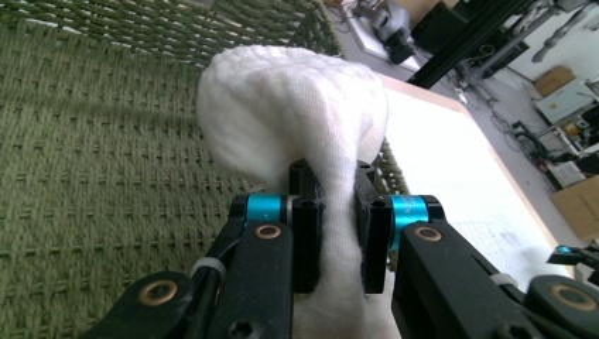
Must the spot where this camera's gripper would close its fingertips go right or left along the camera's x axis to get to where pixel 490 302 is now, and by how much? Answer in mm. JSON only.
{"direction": "right", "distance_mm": 22}

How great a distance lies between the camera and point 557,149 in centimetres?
329.8

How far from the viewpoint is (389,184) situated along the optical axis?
0.648 ft

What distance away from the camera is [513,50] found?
3.510m

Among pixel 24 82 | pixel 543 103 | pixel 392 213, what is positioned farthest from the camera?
pixel 543 103

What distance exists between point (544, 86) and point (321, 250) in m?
5.434

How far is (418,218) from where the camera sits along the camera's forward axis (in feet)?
0.261

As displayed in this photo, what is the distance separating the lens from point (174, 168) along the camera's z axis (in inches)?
9.53

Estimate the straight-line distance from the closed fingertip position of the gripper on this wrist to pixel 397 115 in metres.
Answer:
0.448

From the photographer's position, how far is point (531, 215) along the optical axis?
60.3cm

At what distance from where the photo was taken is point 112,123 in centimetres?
23.5

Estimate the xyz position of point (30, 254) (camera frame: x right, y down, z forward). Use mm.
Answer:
(-150, 48, 170)

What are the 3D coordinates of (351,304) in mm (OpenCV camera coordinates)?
(14, 36, 81)

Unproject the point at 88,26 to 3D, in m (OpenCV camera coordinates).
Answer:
(-0.178, -0.121, 0.256)

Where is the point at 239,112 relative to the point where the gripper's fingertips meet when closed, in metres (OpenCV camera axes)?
(-0.034, -0.030, 0.009)

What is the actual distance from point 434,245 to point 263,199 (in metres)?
0.045

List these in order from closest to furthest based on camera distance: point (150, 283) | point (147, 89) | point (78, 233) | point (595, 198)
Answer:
point (150, 283)
point (78, 233)
point (147, 89)
point (595, 198)

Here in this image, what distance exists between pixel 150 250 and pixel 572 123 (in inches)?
189.39

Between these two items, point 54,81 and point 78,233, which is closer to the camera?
point 78,233

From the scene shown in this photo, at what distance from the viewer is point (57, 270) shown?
17.1cm

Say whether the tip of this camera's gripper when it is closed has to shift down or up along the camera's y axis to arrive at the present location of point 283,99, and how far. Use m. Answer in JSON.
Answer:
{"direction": "up", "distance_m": 0.032}

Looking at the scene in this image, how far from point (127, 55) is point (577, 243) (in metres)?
3.328

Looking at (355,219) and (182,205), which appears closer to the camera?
(355,219)

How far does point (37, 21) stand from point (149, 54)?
0.082 m

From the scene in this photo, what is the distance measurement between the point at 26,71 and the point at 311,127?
0.244 meters

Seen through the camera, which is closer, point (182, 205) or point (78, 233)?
point (78, 233)

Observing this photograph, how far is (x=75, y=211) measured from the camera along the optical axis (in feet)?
0.626
